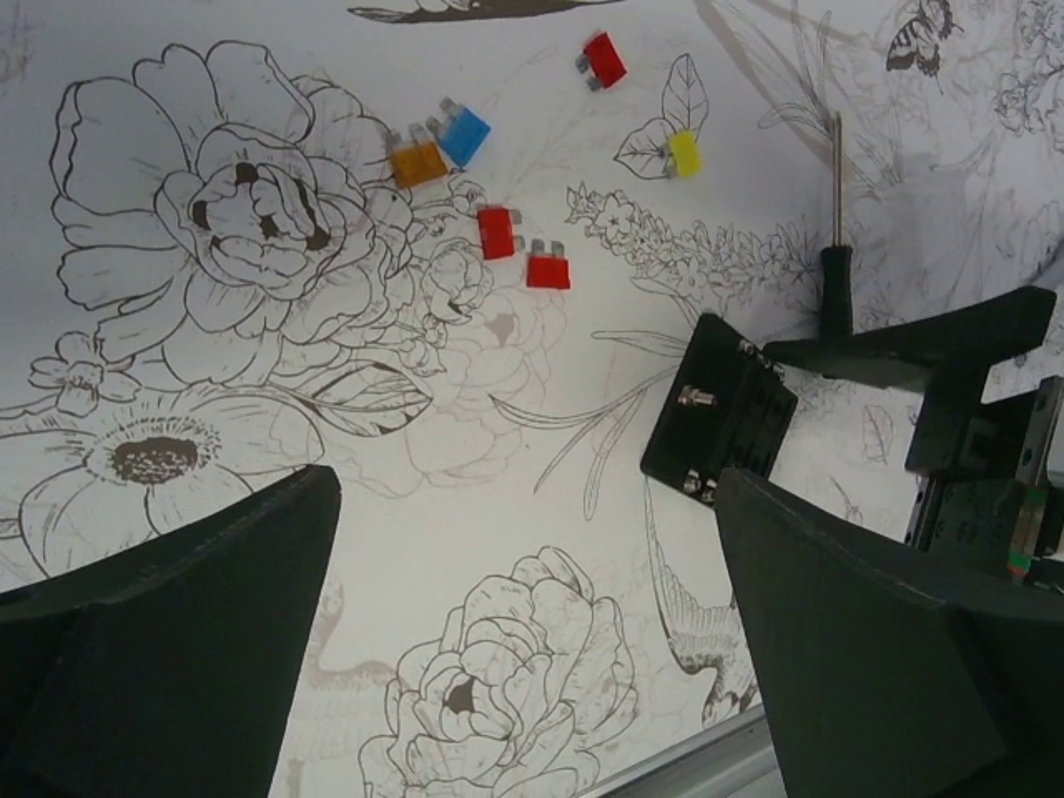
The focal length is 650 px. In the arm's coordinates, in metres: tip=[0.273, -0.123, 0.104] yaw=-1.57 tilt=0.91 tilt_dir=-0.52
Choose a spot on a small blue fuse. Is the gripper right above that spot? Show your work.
Small blue fuse: pixel (463, 132)
Going straight down, the gripper lands at: (363, 422)
Offset right in the picture ≈ 0.039 m
Offset up in the picture ≈ 0.105 m
Picture right, in the arm's axes = (cos(yaw), sin(yaw)) = (cos(-1.57), sin(-1.57)) = (0.001, -1.000)
Picture up, in the arm's axes = (-sin(yaw), cos(yaw)) = (1.000, 0.001)
Move = offset right × picture right + offset up × picture up = 0.039 × (0.001, -1.000) + 0.105 × (1.000, 0.001) = (0.105, -0.039) m
Target = tip + move = (0.273, -0.123) + (0.105, -0.039) = (0.378, -0.162) m
Length of the move = √(0.105² + (-0.039)²) = 0.112 m
Lined up (within 0.02 m)? 0.112 ≥ 0.02, so no
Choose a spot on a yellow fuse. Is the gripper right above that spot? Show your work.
Yellow fuse: pixel (685, 165)
Going straight down, the gripper lands at: (363, 422)
Offset right in the picture ≈ 0.152 m
Offset up in the picture ≈ 0.107 m
Picture right, in the arm's axes = (cos(yaw), sin(yaw)) = (cos(-1.57), sin(-1.57)) = (0.001, -1.000)
Picture up, in the arm's axes = (-sin(yaw), cos(yaw)) = (1.000, 0.001)
Move = offset right × picture right + offset up × picture up = 0.152 × (0.001, -1.000) + 0.107 × (1.000, 0.001) = (0.107, -0.152) m
Target = tip + move = (0.273, -0.123) + (0.107, -0.152) = (0.380, -0.275) m
Length of the move = √(0.107² + (-0.152)²) = 0.186 m
Lined up (within 0.02 m)? 0.186 ≥ 0.02, so no
